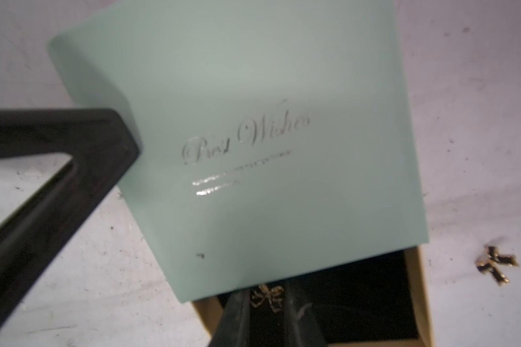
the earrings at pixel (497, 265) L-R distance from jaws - Right 0.11 meters.
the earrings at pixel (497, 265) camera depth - 0.11 meters.
